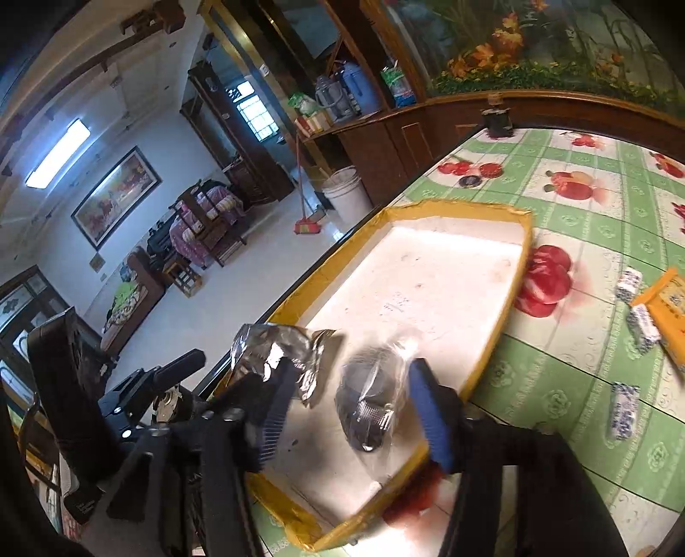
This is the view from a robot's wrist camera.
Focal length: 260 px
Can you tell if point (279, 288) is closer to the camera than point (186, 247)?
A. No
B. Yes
B
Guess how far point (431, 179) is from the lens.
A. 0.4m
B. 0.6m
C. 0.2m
A
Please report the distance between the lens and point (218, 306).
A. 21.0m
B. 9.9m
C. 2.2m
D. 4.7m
C
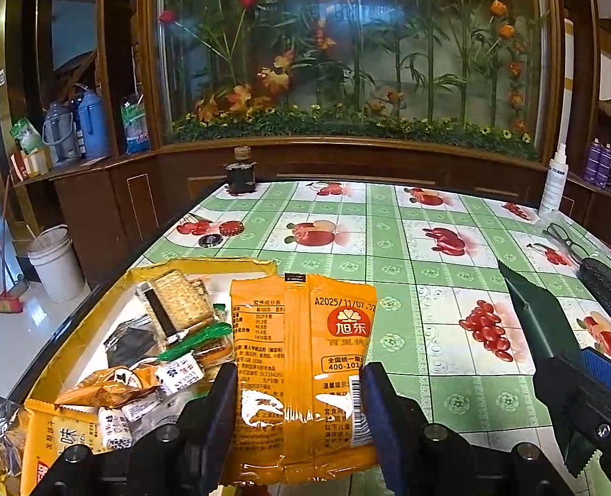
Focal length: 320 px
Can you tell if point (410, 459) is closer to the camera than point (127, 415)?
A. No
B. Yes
B
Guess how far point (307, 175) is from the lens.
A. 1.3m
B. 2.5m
A
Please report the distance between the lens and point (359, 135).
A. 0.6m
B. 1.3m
B
